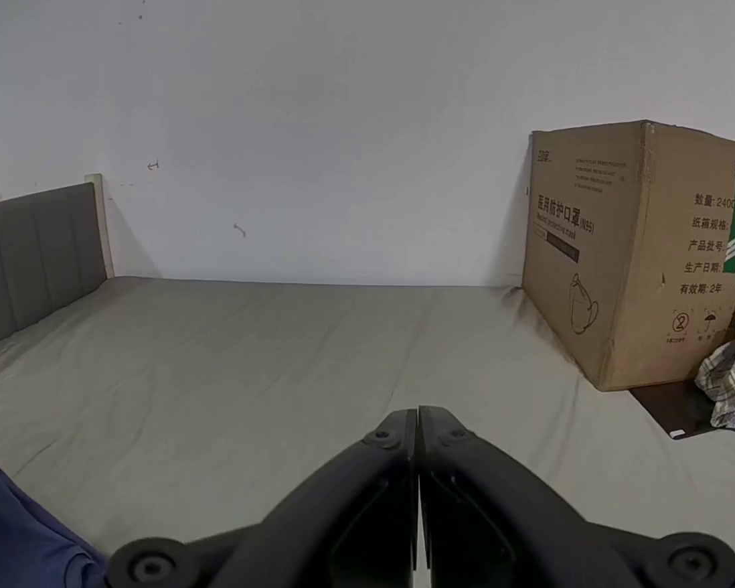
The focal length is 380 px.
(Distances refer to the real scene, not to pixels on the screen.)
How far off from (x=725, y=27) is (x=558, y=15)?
2.465ft

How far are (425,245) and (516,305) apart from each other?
336 mm

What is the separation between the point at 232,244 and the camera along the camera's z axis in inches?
48.09

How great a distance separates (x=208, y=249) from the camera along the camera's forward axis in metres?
1.237

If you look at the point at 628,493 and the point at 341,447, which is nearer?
the point at 628,493

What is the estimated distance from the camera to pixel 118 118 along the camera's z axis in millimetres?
1104

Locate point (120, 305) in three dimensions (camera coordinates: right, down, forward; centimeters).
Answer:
(-75.9, 5.4, 102.8)

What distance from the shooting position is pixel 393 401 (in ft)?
2.110

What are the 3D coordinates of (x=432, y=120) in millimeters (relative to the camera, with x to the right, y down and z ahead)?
(181, -504, 1014)

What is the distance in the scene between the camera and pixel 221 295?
1110mm

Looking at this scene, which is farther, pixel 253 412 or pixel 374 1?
pixel 374 1

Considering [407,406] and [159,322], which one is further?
[159,322]

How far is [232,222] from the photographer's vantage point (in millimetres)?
1195

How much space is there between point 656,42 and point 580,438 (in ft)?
4.094

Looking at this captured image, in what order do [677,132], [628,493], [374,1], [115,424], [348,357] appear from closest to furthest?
[628,493], [677,132], [115,424], [348,357], [374,1]

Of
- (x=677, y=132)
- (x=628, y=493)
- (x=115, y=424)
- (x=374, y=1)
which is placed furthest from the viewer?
(x=374, y=1)

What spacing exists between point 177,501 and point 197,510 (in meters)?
0.035

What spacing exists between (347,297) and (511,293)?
493 millimetres

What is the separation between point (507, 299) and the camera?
1060 millimetres

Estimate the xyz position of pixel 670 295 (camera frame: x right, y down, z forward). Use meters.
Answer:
(0.530, 0.019, 0.528)

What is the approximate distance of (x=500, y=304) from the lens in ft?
3.339

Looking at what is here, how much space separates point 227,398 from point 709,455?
2.652ft

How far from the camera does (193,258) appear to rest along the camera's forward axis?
125.7 centimetres
